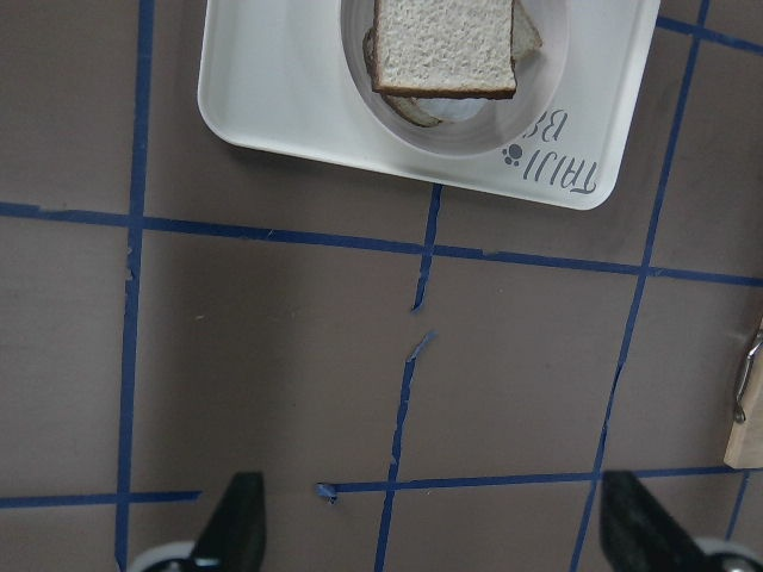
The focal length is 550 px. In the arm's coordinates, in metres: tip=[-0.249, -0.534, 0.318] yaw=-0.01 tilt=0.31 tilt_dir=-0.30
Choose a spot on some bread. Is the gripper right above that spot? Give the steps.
Bread: at (438, 48)
Where the gripper would land: (287, 286)
Offset right in the image ≈ 0.113 m
Offset up in the image ≈ 0.178 m
Image right, in the arm's axes = (cos(yaw), sin(yaw)) = (cos(-0.01), sin(-0.01)) = (1.000, -0.010)
Image up, in the arm's axes = (-sin(yaw), cos(yaw)) = (0.010, 1.000)
Move = offset right · image right + offset up · image up = 0.113 · (1.000, -0.010) + 0.178 · (0.010, 1.000) = (0.115, 0.177) m
Target = tip + move = (-0.249, -0.534) + (0.115, 0.177) = (-0.134, -0.357) m
Length of the move = √(0.115² + 0.177²) = 0.211 m
Lined up (within 0.02 m)? 0.211 ≥ 0.02, so no
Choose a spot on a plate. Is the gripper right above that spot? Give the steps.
Plate: at (502, 119)
Where the gripper would land: (287, 286)
Offset right in the image ≈ 0.193 m
Offset up in the image ≈ 0.133 m
Image right, in the arm's axes = (cos(yaw), sin(yaw)) = (cos(-0.01), sin(-0.01)) = (1.000, -0.010)
Image up, in the arm's axes = (-sin(yaw), cos(yaw)) = (0.010, 1.000)
Move = offset right · image right + offset up · image up = 0.193 · (1.000, -0.010) + 0.133 · (0.010, 1.000) = (0.194, 0.131) m
Target = tip + move = (-0.249, -0.534) + (0.194, 0.131) = (-0.055, -0.403) m
Length of the move = √(0.194² + 0.131²) = 0.234 m
Lined up (within 0.02 m)? 0.234 ≥ 0.02, so no
